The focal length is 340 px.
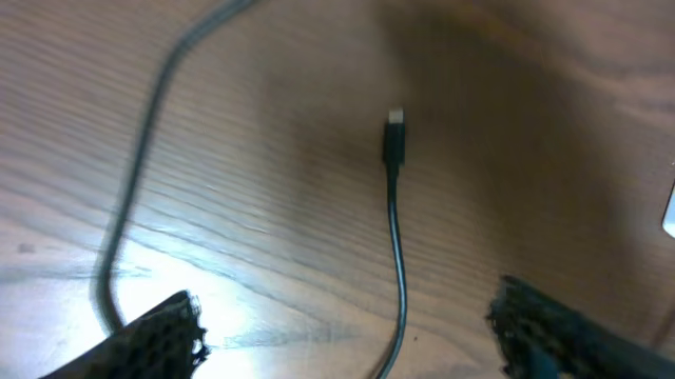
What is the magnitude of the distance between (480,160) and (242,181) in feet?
0.451

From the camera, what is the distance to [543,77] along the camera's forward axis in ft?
0.684

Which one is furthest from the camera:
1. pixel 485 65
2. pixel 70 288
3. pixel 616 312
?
pixel 616 312

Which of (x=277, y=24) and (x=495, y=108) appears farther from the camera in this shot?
(x=495, y=108)

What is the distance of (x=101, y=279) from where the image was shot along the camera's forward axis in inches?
6.65

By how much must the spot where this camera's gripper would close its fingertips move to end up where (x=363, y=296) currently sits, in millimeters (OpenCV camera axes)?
(17, 27, 98)

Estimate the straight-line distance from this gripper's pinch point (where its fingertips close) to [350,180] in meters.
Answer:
0.103

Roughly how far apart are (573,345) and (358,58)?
0.164 meters

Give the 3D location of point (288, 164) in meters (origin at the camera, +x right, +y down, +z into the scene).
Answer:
(-0.024, -0.012, 0.183)

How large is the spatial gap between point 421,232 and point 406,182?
30 mm

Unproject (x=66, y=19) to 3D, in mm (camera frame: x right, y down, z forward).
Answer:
(-129, -81, 163)

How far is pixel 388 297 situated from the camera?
19.5cm

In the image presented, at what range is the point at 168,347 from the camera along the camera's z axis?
81 millimetres

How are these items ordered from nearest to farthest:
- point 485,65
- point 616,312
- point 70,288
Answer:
point 70,288 → point 485,65 → point 616,312

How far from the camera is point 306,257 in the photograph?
186mm

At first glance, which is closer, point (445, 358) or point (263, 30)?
point (263, 30)

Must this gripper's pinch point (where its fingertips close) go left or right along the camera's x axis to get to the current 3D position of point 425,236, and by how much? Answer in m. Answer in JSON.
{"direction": "right", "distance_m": 0.053}

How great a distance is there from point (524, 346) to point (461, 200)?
0.454 ft

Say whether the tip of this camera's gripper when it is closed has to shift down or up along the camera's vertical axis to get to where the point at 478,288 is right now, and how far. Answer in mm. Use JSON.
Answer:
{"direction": "down", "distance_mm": 26}

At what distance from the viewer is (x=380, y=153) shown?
192mm

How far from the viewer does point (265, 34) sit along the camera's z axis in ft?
0.588

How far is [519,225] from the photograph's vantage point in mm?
208

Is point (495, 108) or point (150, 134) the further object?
point (495, 108)

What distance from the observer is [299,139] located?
0.184 metres

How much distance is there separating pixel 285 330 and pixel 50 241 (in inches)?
4.90

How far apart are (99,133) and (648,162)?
0.327 m

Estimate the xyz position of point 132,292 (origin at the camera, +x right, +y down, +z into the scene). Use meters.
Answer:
(-0.102, 0.053, 0.172)
